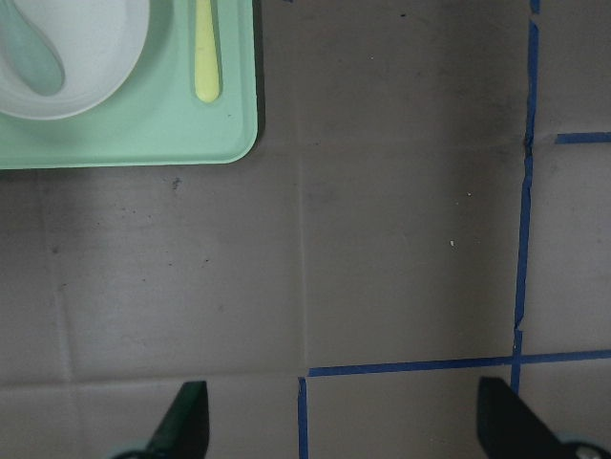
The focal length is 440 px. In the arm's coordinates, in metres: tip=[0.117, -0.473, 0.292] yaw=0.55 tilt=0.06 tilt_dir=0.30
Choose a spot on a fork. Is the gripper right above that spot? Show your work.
Fork: pixel (205, 49)
Spot straight below the gripper: (305, 255)
Error right in the image ~ -0.087 m
Error up in the image ~ 0.197 m
Image right, in the arm's axes = (cos(yaw), sin(yaw)) = (cos(0.55), sin(0.55)) = (0.853, 0.523)
Image up, in the arm's axes = (-sin(yaw), cos(yaw)) = (-0.523, 0.853)
Move = error right * image right + error up * image up = -0.087 * (0.853, 0.523) + 0.197 * (-0.523, 0.853) = (-0.177, 0.123) m
Goal = tip + move = (0.117, -0.473) + (-0.177, 0.123) = (-0.060, -0.350) m
Distance to move = sqrt((-0.177)**2 + 0.123**2) = 0.216 m
Lined up (within 0.02 m)? 0.216 >= 0.02, so no
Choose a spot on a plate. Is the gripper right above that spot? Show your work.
Plate: pixel (96, 58)
Spot straight below the gripper: (305, 255)
Error right in the image ~ -0.187 m
Error up in the image ~ 0.191 m
Image right, in the arm's axes = (cos(yaw), sin(yaw)) = (cos(0.55), sin(0.55)) = (0.853, 0.523)
Image up, in the arm's axes = (-sin(yaw), cos(yaw)) = (-0.523, 0.853)
Move = error right * image right + error up * image up = -0.187 * (0.853, 0.523) + 0.191 * (-0.523, 0.853) = (-0.259, 0.065) m
Goal = tip + move = (0.117, -0.473) + (-0.259, 0.065) = (-0.142, -0.408) m
Distance to move = sqrt((-0.259)**2 + 0.065**2) = 0.267 m
Lined up (within 0.02 m)? 0.267 >= 0.02, so no
